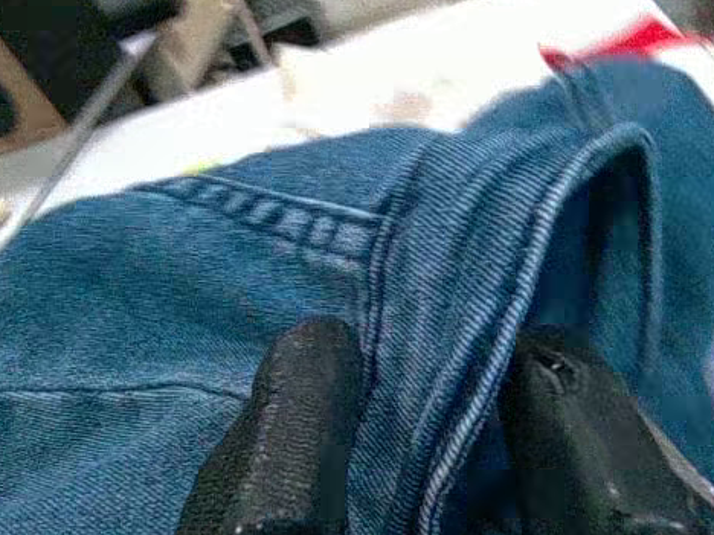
Say whether point (150, 134) is located less than 0.35m from the camera that shot this. True or false?

false

How far from point (150, 134) is point (110, 518)? Report lengths in meters.

0.761

Quick one: depth of point (110, 518)? Report lengths in meters.

0.100

Please identify which of point (536, 14) and point (414, 442) is nearest the camera.

point (414, 442)

How much distance separates the camera from point (475, 60)? Report lengths in meters.

0.449

How far apart are point (629, 226) and point (536, 14) in real space, point to point? Report lengths in meters.

0.607

